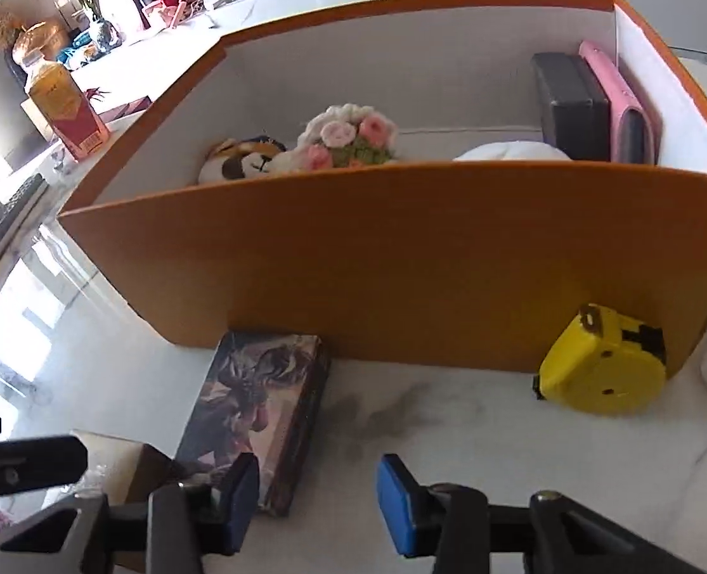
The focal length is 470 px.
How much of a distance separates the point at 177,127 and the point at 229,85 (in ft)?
0.254

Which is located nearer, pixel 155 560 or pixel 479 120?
pixel 155 560

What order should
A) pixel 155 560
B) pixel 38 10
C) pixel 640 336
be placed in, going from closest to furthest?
pixel 155 560 → pixel 640 336 → pixel 38 10

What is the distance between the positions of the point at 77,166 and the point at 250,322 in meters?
0.504

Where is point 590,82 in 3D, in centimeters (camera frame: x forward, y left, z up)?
(23.5, -13.7, 12.3)

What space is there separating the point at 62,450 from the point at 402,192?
0.506 ft

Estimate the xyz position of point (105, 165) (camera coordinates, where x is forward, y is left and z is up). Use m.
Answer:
(0.238, 0.138, 0.073)

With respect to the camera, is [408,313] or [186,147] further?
[186,147]

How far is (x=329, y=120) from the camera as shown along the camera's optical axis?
0.829ft

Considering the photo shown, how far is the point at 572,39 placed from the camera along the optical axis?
0.888ft

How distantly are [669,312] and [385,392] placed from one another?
0.449 ft

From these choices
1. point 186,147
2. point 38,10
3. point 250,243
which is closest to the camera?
point 250,243

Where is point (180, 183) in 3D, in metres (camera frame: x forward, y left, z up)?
(0.293, 0.111, 0.070)

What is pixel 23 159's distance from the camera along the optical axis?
2182 mm

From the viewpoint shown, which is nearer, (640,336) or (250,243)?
(640,336)

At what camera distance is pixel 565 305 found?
17.1cm

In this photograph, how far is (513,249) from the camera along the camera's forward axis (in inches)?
6.23

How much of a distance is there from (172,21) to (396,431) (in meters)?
1.993

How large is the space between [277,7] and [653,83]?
5.478 ft

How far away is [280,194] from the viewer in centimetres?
16.5

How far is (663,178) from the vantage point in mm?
120

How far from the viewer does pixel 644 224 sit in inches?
5.24

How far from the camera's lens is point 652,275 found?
0.147 m
